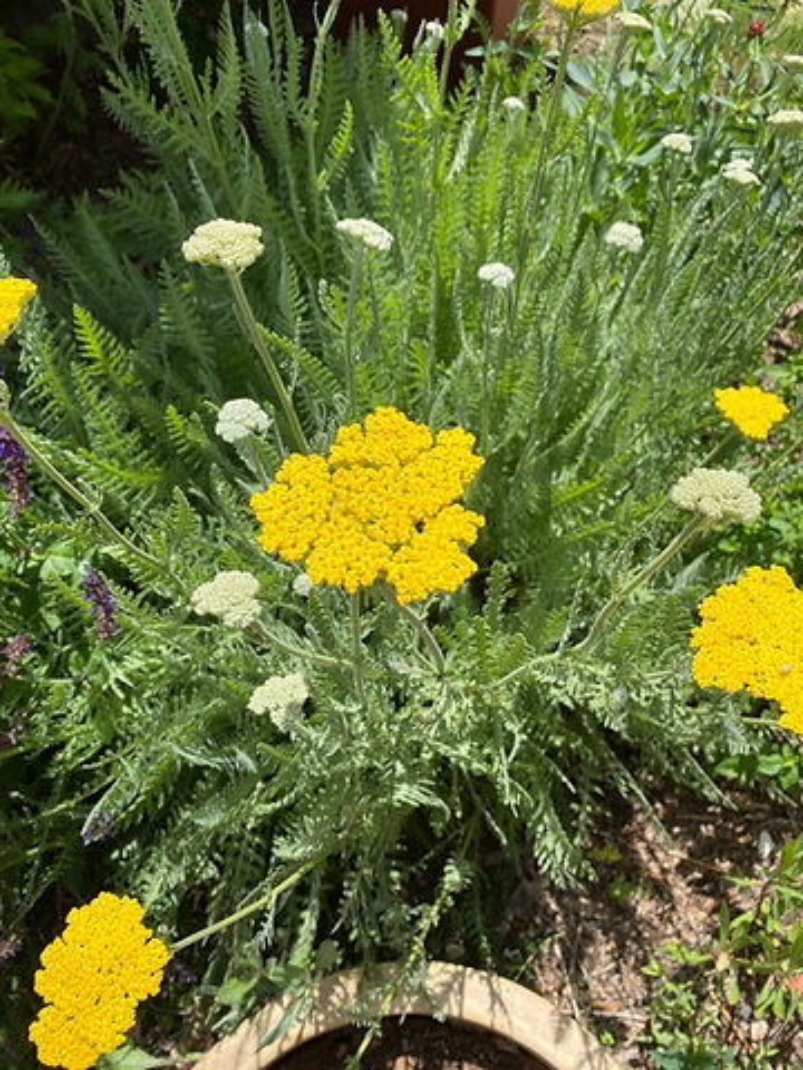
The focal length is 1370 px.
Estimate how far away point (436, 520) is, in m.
0.604
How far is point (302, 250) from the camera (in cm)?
107.8
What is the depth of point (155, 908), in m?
0.836
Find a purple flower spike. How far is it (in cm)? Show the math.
Position in the image: (99, 602)
Edge pixels: (88, 569), (110, 636)
Size in the image = sqrt((110 - 88)**2 + (636 - 569)**2) = 71 px
True size ~ 4.3 cm
Distance = focal length * true size / size in the image = 1370 * 4.3 / 71 = 83.0 cm
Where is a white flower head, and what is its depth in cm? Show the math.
Position in the image: (717, 495)
Edge pixels: (674, 487), (759, 507)
Size in the image = sqrt((759 - 674)**2 + (507 - 487)**2) = 87 px
True size ~ 4.0 cm
Distance = focal length * true size / size in the image = 1370 * 4.0 / 87 = 63.0 cm
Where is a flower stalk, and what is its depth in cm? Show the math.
Position in the image: (266, 357)
Edge pixels: (226, 268), (306, 451)
Size in the image = sqrt((306 - 226)**2 + (451 - 268)**2) = 200 px
True size ~ 9.5 cm
Distance = focal length * true size / size in the image = 1370 * 9.5 / 200 = 65.1 cm
